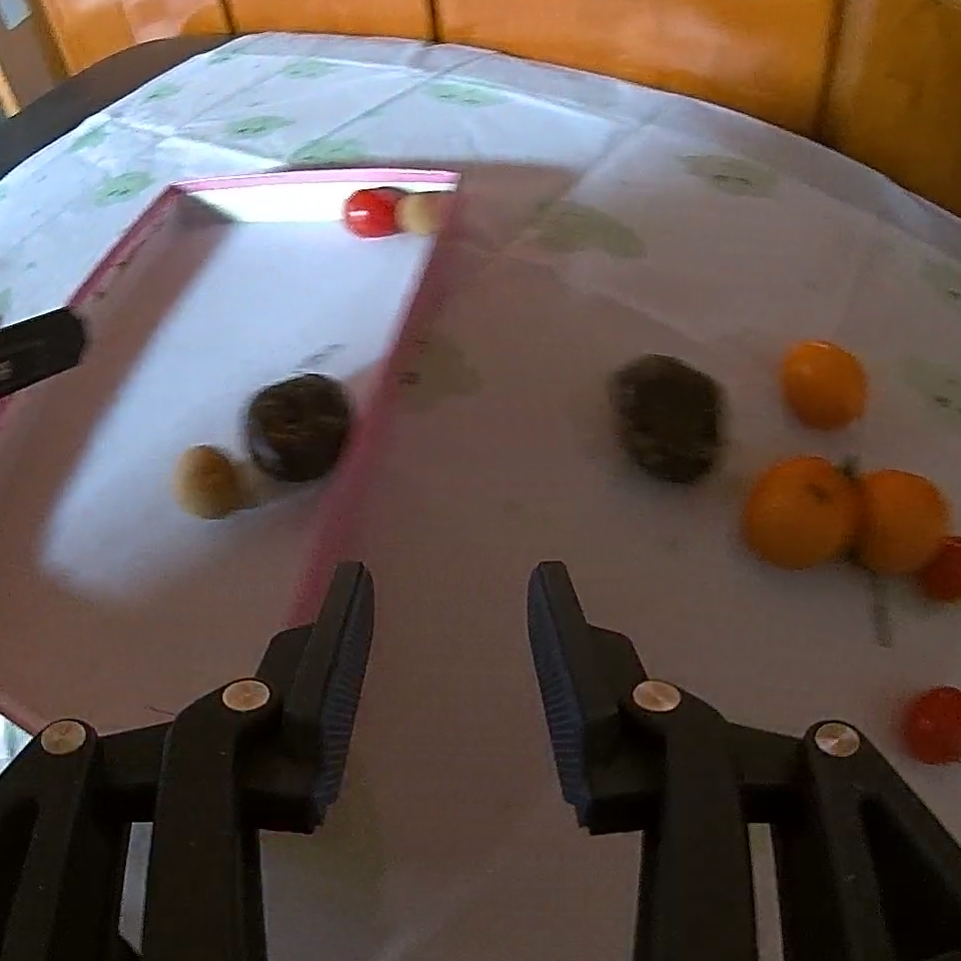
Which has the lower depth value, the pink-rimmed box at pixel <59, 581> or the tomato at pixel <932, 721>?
tomato
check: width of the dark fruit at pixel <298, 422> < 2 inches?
yes
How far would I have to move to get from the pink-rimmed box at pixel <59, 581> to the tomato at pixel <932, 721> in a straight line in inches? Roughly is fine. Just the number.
13
